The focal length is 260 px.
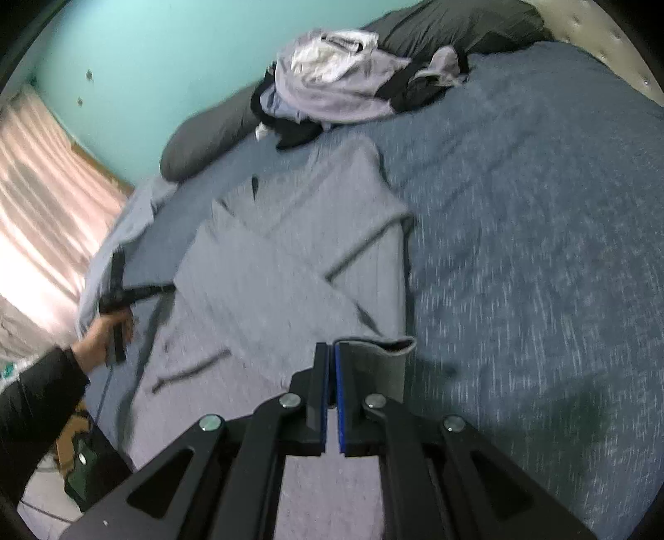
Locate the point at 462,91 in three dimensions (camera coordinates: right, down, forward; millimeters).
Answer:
(275, -405, 365)

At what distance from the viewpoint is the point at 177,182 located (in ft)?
3.510

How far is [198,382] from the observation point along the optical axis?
11.47 inches

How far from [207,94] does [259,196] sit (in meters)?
1.031

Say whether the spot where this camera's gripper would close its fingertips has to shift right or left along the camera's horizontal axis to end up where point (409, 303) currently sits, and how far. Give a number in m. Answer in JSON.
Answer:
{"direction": "right", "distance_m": 0.069}

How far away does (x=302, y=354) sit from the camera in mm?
229

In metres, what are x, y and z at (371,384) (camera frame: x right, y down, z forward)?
(0.017, 0.040, 0.098)

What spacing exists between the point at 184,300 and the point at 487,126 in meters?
0.576

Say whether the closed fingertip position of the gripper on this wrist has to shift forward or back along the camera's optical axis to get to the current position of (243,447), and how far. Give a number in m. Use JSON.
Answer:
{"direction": "back", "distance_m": 0.068}

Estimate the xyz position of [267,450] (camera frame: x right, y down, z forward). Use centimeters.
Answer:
(-1.8, 4.7, 6.1)

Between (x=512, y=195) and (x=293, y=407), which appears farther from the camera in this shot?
(x=512, y=195)

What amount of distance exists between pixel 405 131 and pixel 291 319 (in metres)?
0.365

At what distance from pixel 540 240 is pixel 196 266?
0.510m

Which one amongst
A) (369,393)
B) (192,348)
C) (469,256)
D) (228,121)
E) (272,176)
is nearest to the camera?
(369,393)

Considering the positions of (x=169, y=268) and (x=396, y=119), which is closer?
(x=396, y=119)

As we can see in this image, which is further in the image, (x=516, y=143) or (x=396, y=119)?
(x=396, y=119)

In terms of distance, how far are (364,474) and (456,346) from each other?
120mm

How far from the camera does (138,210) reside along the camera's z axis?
3.617 feet

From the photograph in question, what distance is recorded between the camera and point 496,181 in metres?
0.233

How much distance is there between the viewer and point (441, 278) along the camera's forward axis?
0.218m

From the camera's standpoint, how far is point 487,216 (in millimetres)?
219

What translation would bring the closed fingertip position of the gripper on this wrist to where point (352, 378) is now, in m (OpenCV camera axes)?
(0.008, 0.001, -0.030)

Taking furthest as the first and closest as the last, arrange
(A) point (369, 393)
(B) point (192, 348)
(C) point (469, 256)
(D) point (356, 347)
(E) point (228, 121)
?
1. (E) point (228, 121)
2. (B) point (192, 348)
3. (C) point (469, 256)
4. (D) point (356, 347)
5. (A) point (369, 393)

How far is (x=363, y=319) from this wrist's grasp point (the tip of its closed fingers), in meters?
0.093

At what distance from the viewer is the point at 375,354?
13.6cm

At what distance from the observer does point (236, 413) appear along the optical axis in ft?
0.773

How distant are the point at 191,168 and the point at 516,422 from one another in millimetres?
1303
